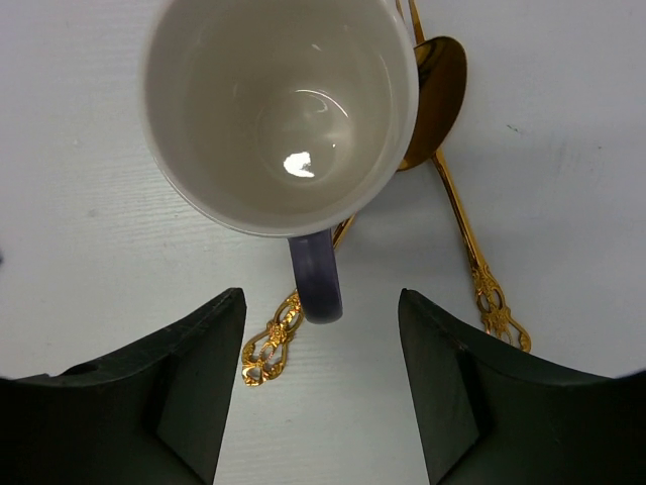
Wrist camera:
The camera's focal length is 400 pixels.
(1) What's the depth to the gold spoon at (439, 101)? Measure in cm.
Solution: 18.3 centimeters
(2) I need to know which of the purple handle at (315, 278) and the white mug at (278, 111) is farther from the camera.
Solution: the white mug
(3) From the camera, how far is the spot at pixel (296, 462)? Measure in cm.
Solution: 23.5 centimeters
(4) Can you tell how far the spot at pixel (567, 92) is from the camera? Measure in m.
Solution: 0.207 meters
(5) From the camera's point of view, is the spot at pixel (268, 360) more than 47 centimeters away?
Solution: no
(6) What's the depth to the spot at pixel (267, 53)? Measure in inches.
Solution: 5.5 inches
